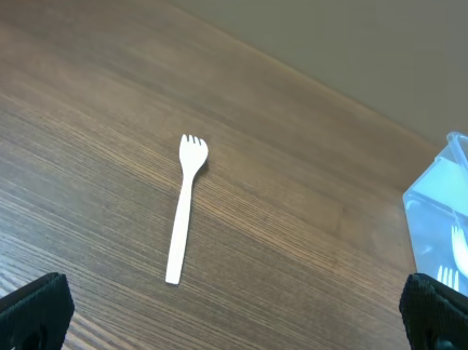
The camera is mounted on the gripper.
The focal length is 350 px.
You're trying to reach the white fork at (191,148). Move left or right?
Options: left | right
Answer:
left
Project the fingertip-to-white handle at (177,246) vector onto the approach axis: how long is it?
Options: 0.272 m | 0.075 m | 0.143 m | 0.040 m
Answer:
0.143 m
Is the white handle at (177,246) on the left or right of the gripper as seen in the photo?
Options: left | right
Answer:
left
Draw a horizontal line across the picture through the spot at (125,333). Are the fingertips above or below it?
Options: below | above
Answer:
above
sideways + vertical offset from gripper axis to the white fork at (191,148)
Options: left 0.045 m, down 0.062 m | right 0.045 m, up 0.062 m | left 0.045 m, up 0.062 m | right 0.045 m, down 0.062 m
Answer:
left 0.045 m, down 0.062 m
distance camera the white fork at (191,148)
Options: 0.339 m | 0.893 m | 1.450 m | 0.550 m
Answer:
0.339 m
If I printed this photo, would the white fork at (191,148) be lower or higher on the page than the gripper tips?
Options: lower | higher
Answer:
higher
